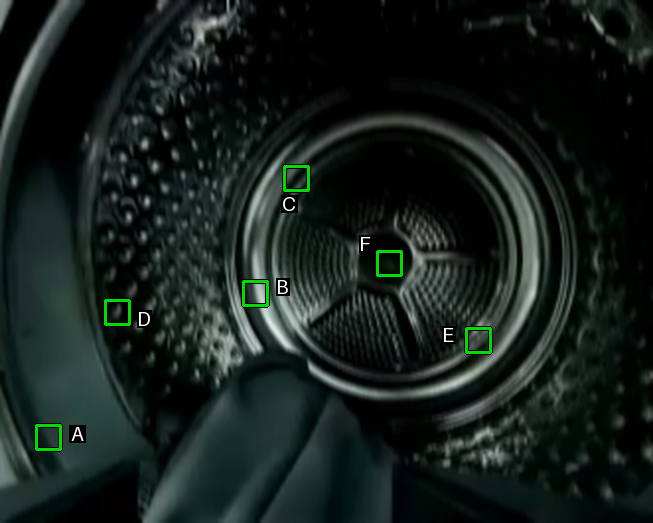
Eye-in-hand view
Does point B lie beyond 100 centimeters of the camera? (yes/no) no
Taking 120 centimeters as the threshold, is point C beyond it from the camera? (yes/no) no
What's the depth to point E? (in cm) 46.9
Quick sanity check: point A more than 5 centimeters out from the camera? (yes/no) yes
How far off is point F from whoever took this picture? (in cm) 51.3
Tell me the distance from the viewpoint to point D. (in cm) 30.5
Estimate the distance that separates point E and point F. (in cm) 19.3
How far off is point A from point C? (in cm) 52.0
